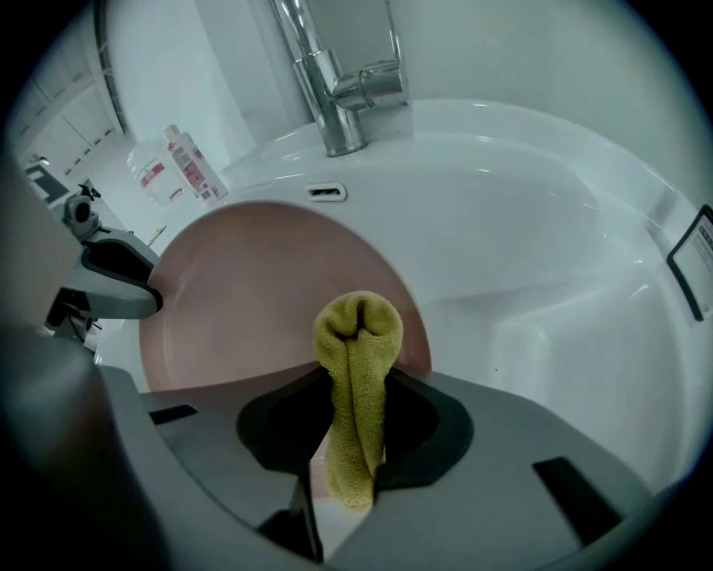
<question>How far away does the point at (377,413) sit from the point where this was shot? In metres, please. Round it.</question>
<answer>0.07</answer>
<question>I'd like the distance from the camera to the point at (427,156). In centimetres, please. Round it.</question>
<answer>11</answer>
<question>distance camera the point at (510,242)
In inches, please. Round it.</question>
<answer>4</answer>
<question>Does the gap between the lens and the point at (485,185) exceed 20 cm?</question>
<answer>No.</answer>
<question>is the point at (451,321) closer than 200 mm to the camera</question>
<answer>Yes.</answer>
